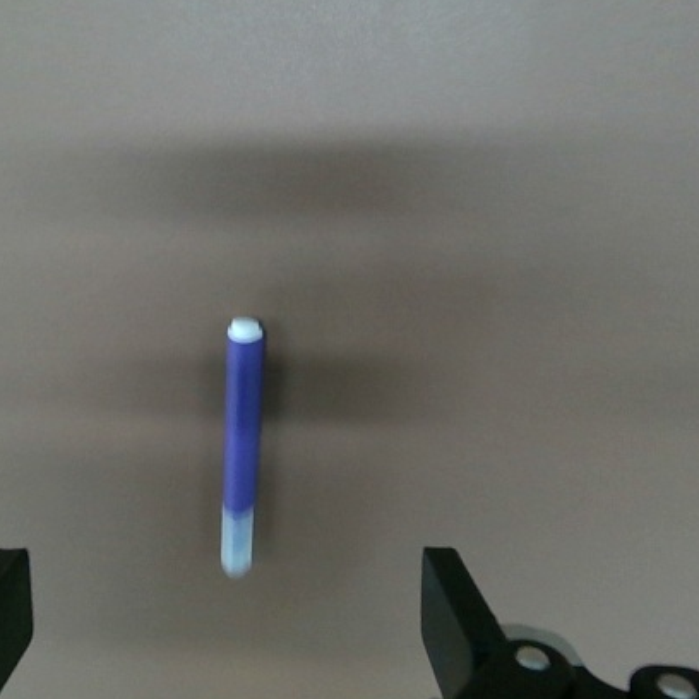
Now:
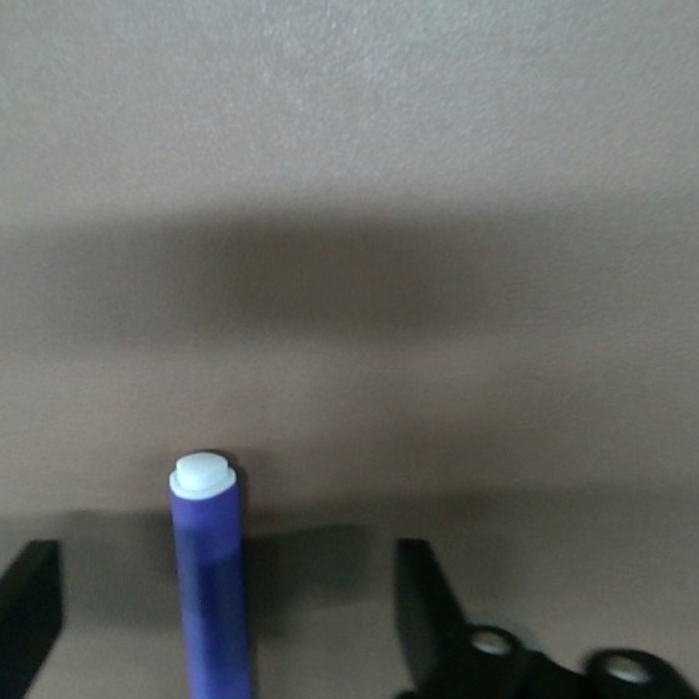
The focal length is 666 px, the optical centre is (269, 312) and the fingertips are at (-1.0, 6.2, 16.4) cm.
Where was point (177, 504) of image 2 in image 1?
[231, 345]
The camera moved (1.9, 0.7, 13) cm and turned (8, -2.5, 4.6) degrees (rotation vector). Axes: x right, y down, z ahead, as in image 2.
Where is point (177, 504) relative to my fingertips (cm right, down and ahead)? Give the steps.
Match in image 1: (231, 345)
Lens distortion: small
Corrected for the turn = (231, 345) rotated by (-8, 2.5, -4.6) degrees = (266, 441)
Shift in x = 266 - 177 = 89 px
Pixels from centre = 266 - 269 = -3 px
Depth = (focal length * move right - pixels from centre * move ahead) / shift = (666 * 1.9 - (-3) * 13) / 89 = (1265.4 - (-39)) / 89 = 1304.4 / 89 = 14.7 cm
Right of the camera = (x - centre x) * depth / focal length = (177 - 269) * 14.7 / 666 = -2.0 cm
Down from the camera = (y - centre y) * depth / focal length = (504 - 312) * 14.7 / 666 = 4.2 cm
Offset = (right, down, depth) - fingertips = (-2.0, 4.2, 14.7) - (-1.0, 6.2, 16.4) = (-1.0, -2.0, -1.7) cm
Between the fingers? no
